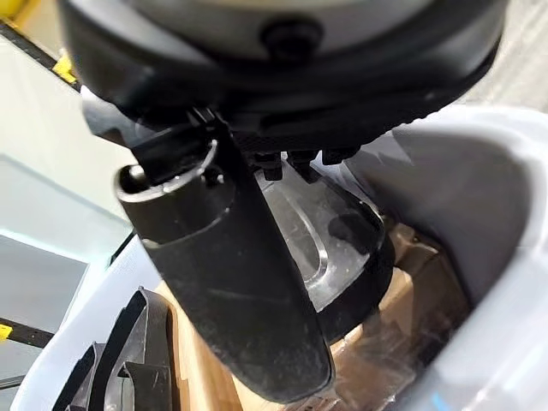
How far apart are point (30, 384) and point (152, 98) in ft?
1.678

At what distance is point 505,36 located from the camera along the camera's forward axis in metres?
0.662

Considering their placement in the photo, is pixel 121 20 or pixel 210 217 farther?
pixel 210 217

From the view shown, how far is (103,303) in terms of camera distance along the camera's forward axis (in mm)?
388

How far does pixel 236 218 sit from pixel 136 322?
33.2cm

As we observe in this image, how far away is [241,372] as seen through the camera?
0.089 meters

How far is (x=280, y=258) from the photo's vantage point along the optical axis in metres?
0.080

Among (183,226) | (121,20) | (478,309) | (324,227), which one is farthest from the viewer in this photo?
(324,227)

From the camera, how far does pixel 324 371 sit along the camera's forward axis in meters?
0.097

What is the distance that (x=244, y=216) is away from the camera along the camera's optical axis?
0.070m

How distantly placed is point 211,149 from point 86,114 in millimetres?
32

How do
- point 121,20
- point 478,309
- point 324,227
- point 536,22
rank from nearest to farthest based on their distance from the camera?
point 121,20
point 478,309
point 324,227
point 536,22

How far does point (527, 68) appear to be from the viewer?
0.571 m

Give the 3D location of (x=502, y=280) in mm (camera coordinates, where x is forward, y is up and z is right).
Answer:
(109, -28, 97)

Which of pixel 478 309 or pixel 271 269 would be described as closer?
pixel 271 269

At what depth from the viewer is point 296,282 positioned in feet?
0.279

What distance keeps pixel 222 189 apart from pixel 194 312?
3.8 centimetres

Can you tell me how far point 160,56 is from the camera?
0.047m

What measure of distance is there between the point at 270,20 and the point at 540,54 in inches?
33.98

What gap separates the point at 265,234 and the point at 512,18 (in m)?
1.035

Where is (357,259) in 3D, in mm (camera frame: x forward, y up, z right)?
(148, -26, 48)

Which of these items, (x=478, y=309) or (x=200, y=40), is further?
(x=478, y=309)

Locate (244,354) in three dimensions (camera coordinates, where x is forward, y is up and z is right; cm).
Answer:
(8.4, -4.6, -1.0)
